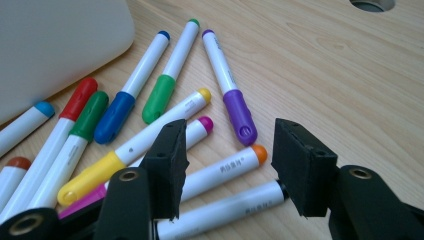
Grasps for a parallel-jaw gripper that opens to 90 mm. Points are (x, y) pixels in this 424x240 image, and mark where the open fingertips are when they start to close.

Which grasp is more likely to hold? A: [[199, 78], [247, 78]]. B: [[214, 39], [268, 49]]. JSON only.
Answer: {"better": "A", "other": "finger_hits_object"}

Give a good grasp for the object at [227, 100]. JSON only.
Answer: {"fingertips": [[195, 76], [256, 90]]}

